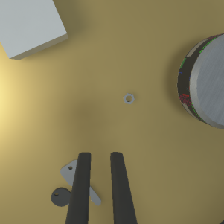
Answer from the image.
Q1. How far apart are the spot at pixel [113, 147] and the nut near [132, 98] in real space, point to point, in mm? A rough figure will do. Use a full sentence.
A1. The spot at pixel [113, 147] and the nut near [132, 98] are 53mm apart.

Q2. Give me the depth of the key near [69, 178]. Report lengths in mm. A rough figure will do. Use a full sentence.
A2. The estimated depth of the key near [69, 178] from the camera is 231mm.

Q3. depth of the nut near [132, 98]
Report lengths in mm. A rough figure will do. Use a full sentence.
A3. From where the picture was taken, the nut near [132, 98] is about 224mm away.

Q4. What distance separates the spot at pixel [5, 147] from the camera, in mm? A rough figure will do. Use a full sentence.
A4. Measured from the camera, the spot at pixel [5, 147] is 220mm away.

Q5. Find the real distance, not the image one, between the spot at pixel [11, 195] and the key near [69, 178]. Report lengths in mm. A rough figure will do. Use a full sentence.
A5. The distance of the spot at pixel [11, 195] from the key near [69, 178] is about 60mm.

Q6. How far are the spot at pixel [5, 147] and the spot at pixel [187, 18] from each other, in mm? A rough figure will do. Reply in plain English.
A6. Straight-line distance, the spot at pixel [5, 147] to the spot at pixel [187, 18]: 208mm.

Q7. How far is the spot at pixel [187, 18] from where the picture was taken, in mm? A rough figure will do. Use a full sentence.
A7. The spot at pixel [187, 18] appears at a camera distance of 222mm.

